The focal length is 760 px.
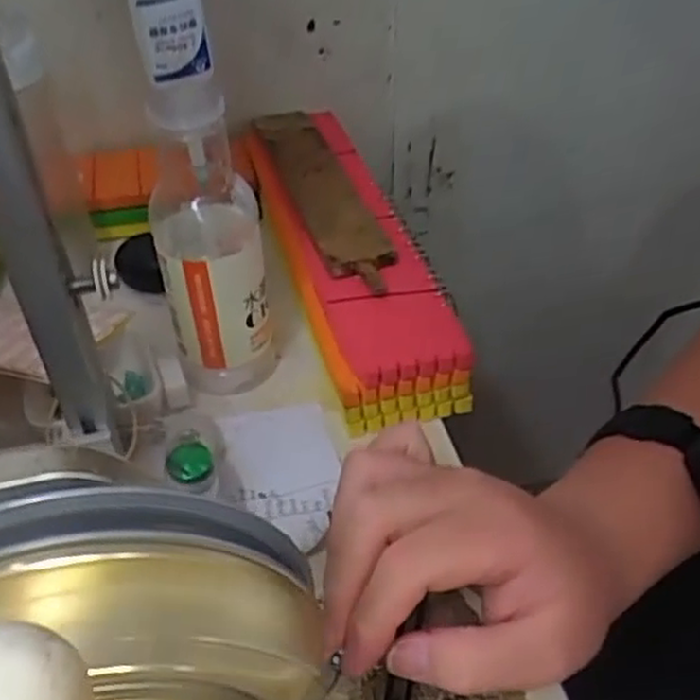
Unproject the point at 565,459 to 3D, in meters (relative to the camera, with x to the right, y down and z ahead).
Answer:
(0.300, 0.153, 1.067)

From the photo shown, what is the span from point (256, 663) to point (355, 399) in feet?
0.880

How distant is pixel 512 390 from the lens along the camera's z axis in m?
0.968

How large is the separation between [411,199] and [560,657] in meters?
0.531

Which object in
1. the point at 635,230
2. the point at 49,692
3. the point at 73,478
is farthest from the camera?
the point at 635,230

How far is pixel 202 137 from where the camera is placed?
0.395 metres

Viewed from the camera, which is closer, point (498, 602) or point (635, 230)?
point (498, 602)

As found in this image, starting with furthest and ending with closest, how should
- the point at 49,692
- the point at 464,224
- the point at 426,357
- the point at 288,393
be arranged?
the point at 464,224
the point at 288,393
the point at 426,357
the point at 49,692

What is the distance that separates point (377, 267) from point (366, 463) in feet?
0.656

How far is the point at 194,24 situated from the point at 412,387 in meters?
0.227

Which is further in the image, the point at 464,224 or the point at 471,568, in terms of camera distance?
the point at 464,224

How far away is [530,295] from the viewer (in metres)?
0.895

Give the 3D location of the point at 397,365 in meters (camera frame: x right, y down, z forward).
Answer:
(0.027, 0.009, 0.438)

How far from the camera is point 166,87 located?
1.231 ft

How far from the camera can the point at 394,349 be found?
0.443 meters

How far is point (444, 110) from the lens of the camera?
737 mm

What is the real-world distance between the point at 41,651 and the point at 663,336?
0.957 metres

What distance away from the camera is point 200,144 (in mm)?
400

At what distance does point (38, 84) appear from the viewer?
0.465m

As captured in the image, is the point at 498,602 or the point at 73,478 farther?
the point at 498,602

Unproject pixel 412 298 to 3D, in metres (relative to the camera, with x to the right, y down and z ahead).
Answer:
(0.040, -0.033, 0.481)

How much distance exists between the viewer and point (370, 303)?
18.75 inches

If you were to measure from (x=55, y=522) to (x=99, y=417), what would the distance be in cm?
21.3
